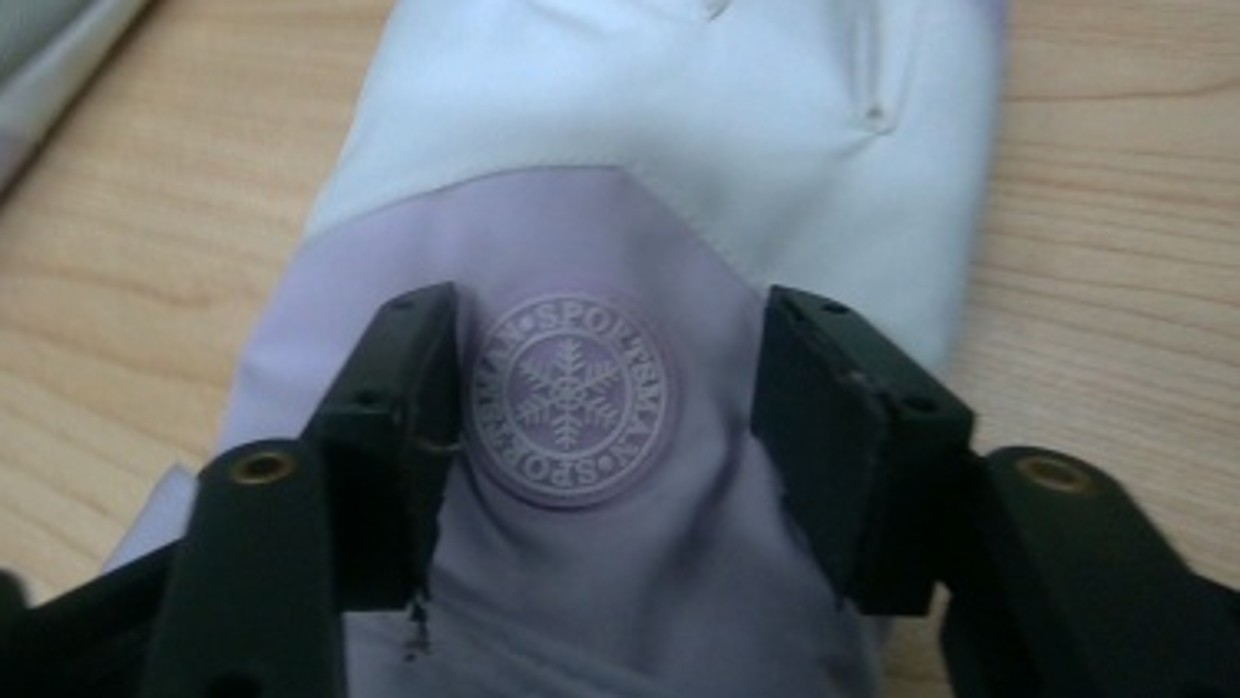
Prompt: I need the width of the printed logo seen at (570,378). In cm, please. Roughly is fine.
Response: 3 cm

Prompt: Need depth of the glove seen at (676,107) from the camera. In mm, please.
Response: 110 mm

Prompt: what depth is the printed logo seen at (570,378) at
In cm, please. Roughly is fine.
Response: 10 cm

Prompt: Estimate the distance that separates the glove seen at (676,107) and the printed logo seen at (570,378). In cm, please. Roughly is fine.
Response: 5 cm

